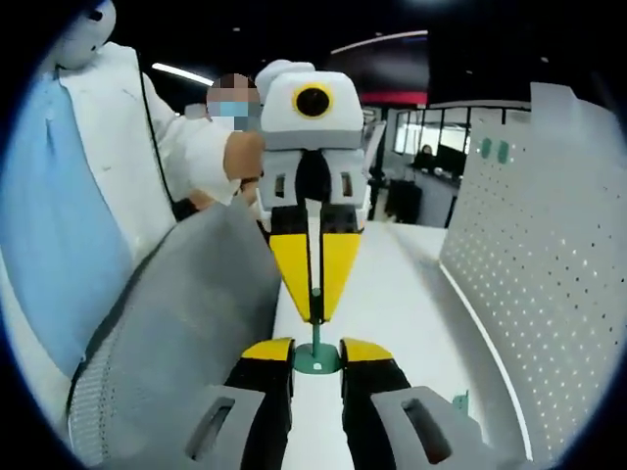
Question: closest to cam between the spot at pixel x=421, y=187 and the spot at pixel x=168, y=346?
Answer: In the comparison between the spot at pixel x=421, y=187 and the spot at pixel x=168, y=346, the closer to the camera is the spot at pixel x=168, y=346.

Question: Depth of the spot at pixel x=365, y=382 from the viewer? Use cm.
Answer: From the lens, the spot at pixel x=365, y=382 is about 6.4 cm away.

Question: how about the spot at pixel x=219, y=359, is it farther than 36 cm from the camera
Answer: No

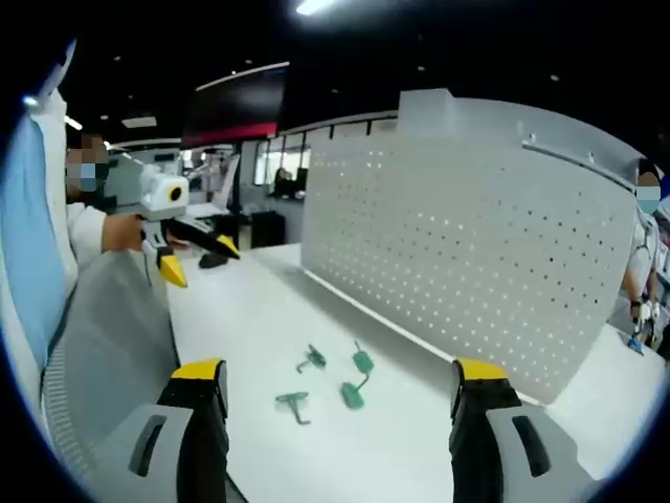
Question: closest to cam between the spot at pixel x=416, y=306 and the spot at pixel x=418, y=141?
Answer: In the comparison between the spot at pixel x=416, y=306 and the spot at pixel x=418, y=141, the closer to the camera is the spot at pixel x=418, y=141.

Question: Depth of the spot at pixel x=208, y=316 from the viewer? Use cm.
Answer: From the lens, the spot at pixel x=208, y=316 is about 37.1 cm away.

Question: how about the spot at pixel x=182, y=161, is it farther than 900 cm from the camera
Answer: No

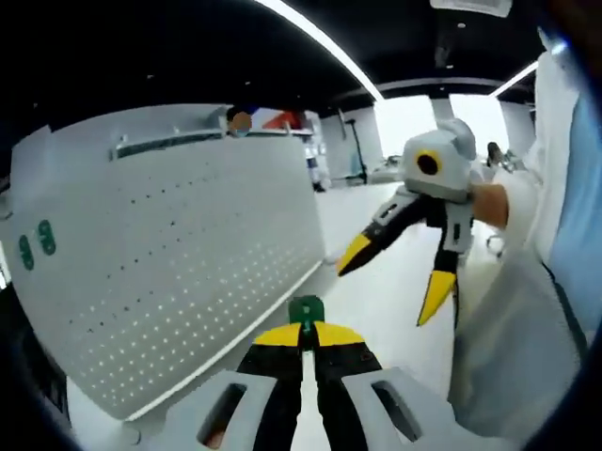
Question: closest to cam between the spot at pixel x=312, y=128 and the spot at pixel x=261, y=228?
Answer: In the comparison between the spot at pixel x=312, y=128 and the spot at pixel x=261, y=228, the closer to the camera is the spot at pixel x=261, y=228.

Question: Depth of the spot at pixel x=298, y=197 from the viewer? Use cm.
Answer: From the lens, the spot at pixel x=298, y=197 is about 50.6 cm away.

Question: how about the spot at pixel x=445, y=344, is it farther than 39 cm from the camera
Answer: No

